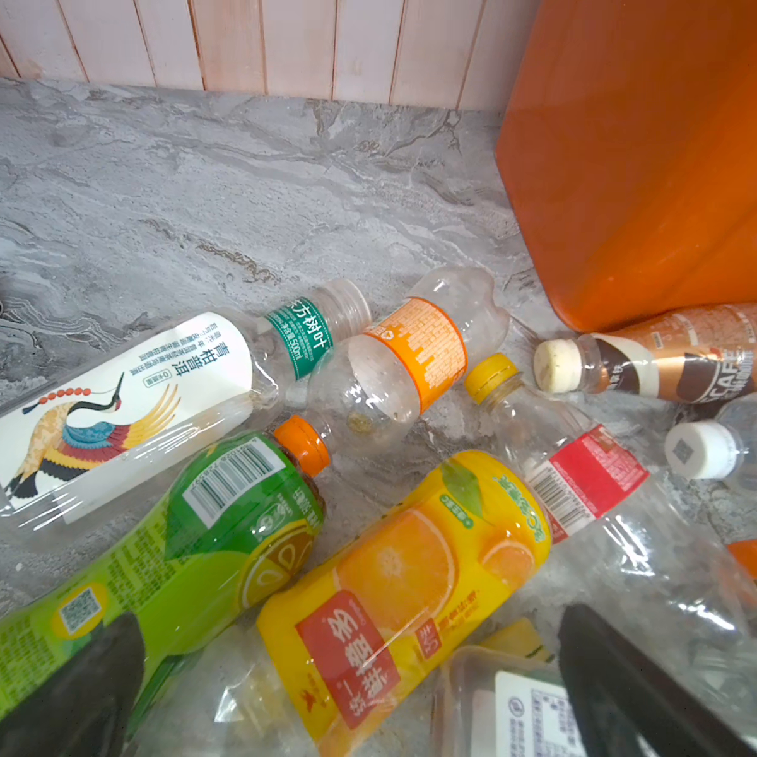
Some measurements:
Sweeping the green bottle near x=96, y=645 closer to the yellow orange-juice bottle near x=294, y=687: fingers go on which side of the green bottle near x=96, y=645, left or right, in the camera view?
Answer:
Left
From the camera's view, the space between the yellow orange-juice bottle near x=294, y=687 and the green bottle near x=96, y=645 lies on which side of the yellow orange-juice bottle near x=294, y=687, right or left?
Answer:
Left
